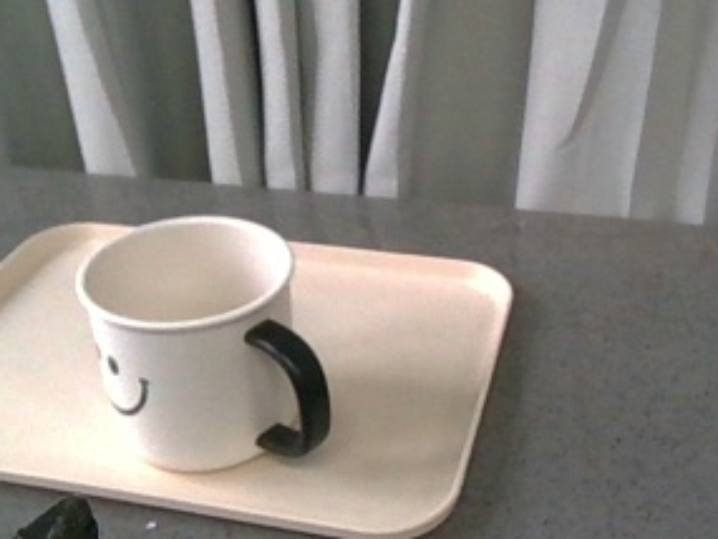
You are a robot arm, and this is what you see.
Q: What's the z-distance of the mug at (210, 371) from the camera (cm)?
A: approx. 41.7 cm
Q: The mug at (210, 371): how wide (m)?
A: approx. 0.084 m
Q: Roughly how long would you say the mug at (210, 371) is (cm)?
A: approx. 11.8 cm
